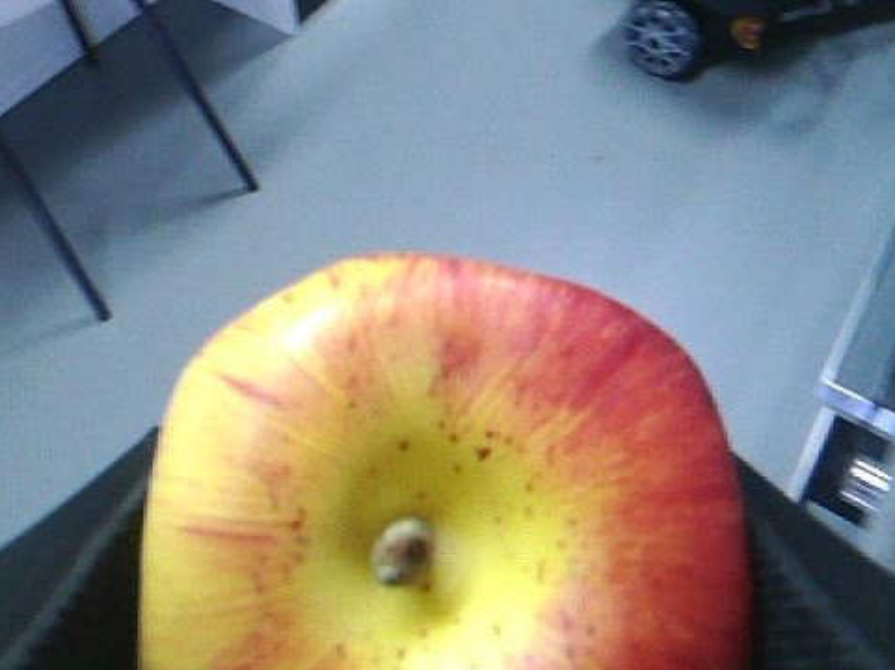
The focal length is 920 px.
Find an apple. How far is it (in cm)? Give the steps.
Position in the image: (441, 501)
Opposite edges: (147, 498), (739, 498)
Span in pixels = 739 - 147 = 592 px
True span ≈ 6.0 cm
Depth = focal length × true span / span in pixels = 920 × 6.0 / 592 = 9.3 cm
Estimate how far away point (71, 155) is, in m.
1.72
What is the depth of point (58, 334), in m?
1.47
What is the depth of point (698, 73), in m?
1.85
